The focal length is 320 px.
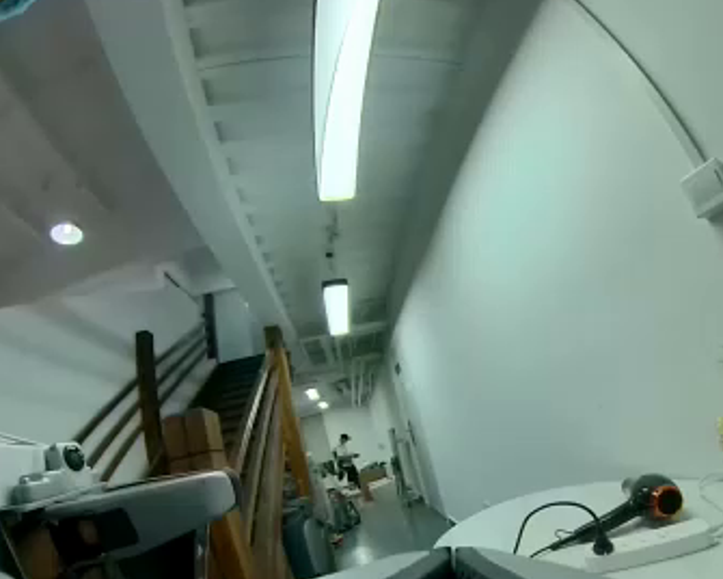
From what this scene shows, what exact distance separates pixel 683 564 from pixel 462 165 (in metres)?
1.764

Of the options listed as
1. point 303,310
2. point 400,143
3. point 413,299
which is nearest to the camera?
point 400,143

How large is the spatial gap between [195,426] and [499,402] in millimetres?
1366

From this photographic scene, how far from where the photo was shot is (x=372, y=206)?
8.530 ft

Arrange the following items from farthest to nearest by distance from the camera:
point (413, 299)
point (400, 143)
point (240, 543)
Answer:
point (413, 299) > point (400, 143) > point (240, 543)

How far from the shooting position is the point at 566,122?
874 millimetres

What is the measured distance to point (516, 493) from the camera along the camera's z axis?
4.298 feet

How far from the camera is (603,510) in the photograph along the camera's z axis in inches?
19.20

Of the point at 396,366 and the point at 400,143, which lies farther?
the point at 396,366

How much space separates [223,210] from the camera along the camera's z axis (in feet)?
6.609

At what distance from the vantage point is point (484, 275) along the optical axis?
1529 millimetres

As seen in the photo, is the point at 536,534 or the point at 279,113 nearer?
the point at 536,534

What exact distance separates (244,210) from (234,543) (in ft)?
6.707

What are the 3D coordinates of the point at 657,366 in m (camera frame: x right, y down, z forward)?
(0.717, 0.147, 0.577)

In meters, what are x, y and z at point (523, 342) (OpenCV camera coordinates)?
(0.656, 0.195, 1.215)

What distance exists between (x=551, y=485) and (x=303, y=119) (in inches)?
86.64

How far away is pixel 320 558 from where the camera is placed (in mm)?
2096

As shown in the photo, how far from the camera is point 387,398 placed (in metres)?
4.518

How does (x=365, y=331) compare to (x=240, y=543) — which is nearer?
(x=240, y=543)

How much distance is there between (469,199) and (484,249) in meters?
0.285

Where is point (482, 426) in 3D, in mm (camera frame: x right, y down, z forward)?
(695, 794, 1703)

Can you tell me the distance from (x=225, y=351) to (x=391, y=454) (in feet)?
10.208

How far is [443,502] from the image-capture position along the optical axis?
9.269 ft
